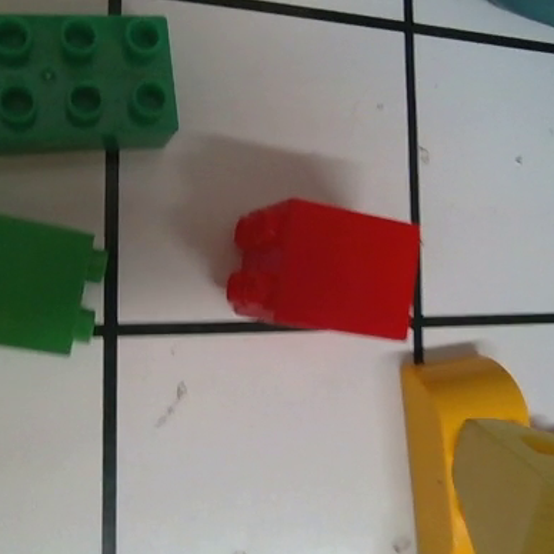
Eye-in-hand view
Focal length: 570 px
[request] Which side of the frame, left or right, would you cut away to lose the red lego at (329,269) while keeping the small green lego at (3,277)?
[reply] right
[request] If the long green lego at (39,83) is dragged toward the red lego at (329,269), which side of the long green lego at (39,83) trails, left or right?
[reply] left
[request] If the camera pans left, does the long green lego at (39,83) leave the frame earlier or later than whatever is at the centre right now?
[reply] later
